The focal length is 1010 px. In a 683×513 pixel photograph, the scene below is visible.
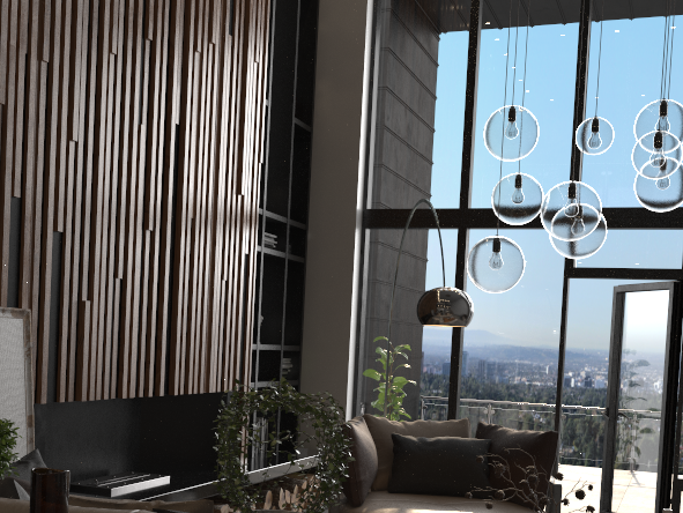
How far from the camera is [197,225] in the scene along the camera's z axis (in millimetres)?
6301

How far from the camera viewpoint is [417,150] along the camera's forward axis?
28.7ft

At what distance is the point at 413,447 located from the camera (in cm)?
656

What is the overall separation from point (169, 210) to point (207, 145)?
680 millimetres

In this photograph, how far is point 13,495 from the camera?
129 inches

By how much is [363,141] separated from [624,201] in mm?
2152

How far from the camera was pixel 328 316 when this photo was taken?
337 inches

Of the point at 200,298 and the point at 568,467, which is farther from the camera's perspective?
the point at 568,467

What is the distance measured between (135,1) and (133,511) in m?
3.42

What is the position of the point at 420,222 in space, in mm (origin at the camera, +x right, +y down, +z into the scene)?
(644, -270, 8574)

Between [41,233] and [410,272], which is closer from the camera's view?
[41,233]

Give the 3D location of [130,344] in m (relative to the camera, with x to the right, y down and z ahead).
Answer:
(-1.18, 0.49, 5.55)

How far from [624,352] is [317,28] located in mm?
3736

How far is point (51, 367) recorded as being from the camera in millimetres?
4849

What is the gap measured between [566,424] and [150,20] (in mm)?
8554

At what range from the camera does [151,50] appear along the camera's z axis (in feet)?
19.1

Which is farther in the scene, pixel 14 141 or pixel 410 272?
pixel 410 272

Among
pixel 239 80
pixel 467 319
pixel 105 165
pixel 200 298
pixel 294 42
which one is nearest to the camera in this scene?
pixel 105 165

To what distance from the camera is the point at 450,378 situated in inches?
329

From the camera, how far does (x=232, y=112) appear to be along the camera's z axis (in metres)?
6.82

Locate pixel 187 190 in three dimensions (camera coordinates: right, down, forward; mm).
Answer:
(-941, -402, 6233)

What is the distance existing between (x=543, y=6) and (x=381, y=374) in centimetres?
323

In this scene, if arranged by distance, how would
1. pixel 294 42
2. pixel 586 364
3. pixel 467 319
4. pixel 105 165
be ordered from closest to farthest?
pixel 105 165
pixel 467 319
pixel 294 42
pixel 586 364
